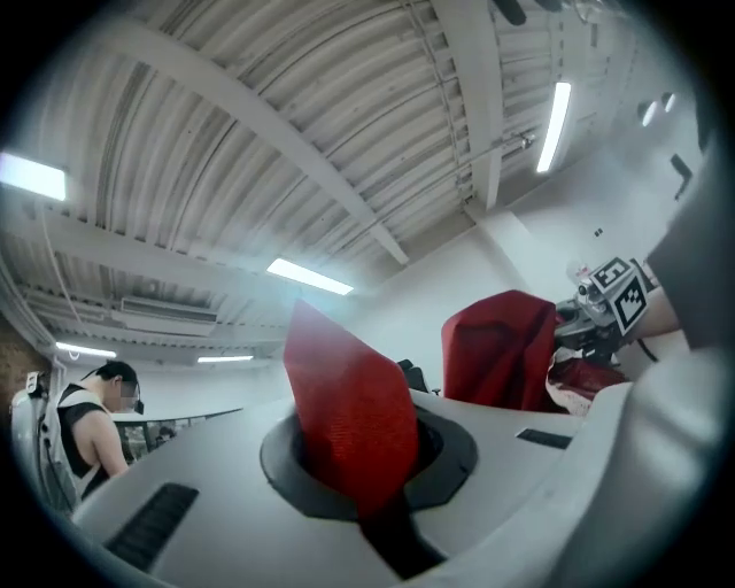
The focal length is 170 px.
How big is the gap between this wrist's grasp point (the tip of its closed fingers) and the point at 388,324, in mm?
2897

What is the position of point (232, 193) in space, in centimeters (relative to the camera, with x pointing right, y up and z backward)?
(-118.6, 87.5, -116.3)

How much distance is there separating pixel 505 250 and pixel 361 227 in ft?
6.81

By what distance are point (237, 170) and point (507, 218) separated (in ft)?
10.93

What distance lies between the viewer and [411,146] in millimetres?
1406

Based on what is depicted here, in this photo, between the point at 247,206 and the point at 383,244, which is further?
the point at 383,244

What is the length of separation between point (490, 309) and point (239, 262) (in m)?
2.44

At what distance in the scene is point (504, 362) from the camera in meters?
0.20

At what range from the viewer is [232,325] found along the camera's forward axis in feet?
9.83

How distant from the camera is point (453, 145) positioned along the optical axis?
145.7cm

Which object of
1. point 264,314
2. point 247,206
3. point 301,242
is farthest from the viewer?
point 264,314

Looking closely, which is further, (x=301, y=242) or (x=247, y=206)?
(x=301, y=242)

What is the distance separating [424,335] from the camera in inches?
103.46

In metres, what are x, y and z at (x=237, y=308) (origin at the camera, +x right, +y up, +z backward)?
(-2.278, -0.269, -2.598)

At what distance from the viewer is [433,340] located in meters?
2.55

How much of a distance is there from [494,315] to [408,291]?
106.89 inches

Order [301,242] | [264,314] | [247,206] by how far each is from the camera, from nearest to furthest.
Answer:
[247,206], [301,242], [264,314]

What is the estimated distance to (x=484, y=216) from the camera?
226.3 centimetres

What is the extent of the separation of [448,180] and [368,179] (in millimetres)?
1165

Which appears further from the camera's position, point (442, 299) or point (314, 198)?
point (442, 299)

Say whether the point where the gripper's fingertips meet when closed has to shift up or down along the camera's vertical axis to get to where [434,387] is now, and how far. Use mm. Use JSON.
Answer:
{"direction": "down", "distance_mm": 1424}

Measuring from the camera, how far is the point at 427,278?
8.993 feet

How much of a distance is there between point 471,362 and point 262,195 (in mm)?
1861

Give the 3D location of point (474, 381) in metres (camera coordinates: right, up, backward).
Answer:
(0.151, -0.126, -0.206)

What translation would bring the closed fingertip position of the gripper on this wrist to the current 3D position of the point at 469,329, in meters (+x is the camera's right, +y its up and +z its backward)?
(0.129, 0.004, -0.103)

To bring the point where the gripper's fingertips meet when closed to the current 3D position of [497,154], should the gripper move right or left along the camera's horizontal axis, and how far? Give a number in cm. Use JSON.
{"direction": "right", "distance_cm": 141.4}

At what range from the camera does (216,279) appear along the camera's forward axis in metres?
1.66
